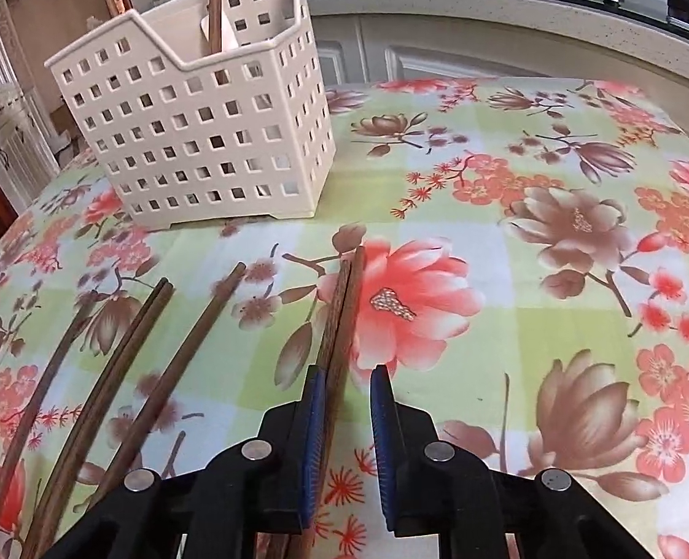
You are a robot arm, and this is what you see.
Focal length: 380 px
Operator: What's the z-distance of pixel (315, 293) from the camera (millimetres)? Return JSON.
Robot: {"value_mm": 184}
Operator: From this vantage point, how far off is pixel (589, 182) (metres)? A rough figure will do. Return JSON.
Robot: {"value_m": 0.21}
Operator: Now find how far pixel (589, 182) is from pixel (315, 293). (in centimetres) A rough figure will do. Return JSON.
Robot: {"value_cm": 19}
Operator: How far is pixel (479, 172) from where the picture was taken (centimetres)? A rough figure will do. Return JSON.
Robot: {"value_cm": 23}
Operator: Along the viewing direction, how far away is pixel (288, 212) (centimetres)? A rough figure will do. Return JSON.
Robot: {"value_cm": 22}
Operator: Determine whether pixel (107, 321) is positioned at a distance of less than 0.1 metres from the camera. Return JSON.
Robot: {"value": false}
